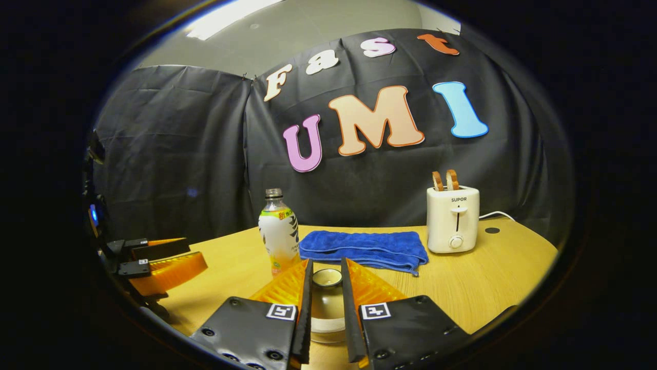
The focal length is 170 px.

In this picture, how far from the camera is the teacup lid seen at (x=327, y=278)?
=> 4.6 in
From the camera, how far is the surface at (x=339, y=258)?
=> 14.1 in
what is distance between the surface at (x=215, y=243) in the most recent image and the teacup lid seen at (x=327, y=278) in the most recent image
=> 26.0 in
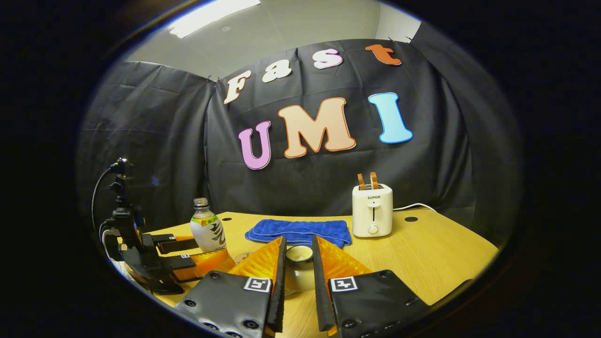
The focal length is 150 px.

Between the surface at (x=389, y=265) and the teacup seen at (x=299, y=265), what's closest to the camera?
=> The teacup seen at (x=299, y=265)
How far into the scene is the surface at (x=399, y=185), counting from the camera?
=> 23.3 in
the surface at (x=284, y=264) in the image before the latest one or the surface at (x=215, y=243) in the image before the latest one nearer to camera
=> The surface at (x=284, y=264) in the image before the latest one
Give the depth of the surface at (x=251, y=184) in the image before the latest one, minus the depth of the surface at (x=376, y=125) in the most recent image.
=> 15.8 in
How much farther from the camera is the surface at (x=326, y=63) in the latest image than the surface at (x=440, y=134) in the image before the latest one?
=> 11.1 in
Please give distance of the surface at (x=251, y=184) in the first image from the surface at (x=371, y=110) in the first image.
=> 36.2 in
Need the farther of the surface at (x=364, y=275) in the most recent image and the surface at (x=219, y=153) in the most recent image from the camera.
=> The surface at (x=219, y=153) in the most recent image
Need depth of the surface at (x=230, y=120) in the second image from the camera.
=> 40.5 in
